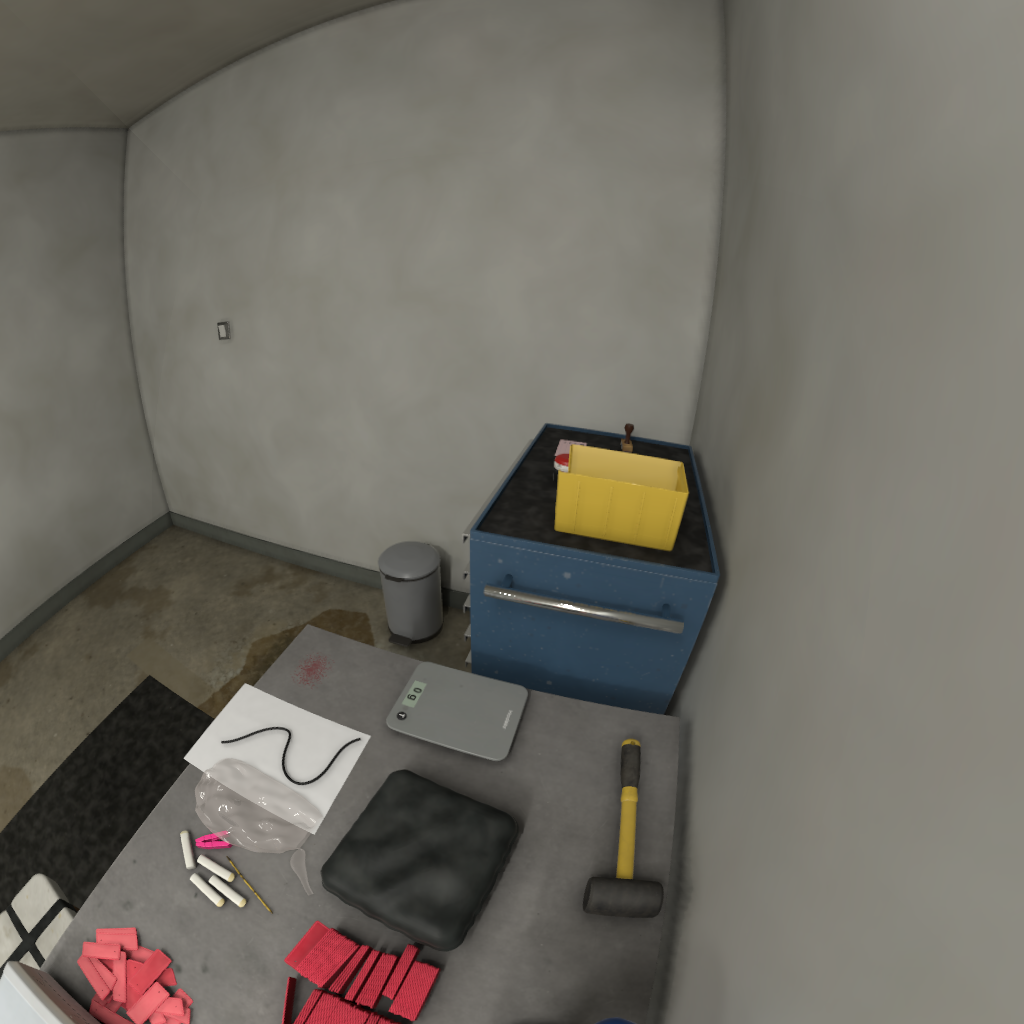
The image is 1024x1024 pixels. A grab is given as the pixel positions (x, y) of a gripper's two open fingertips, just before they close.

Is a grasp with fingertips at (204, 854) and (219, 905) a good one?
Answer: No

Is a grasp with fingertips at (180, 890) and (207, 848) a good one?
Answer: No

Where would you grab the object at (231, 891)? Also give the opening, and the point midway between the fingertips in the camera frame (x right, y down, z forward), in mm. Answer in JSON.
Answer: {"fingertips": [[204, 904], [226, 862]], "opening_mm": 84, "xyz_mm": [-431, 541, 411]}

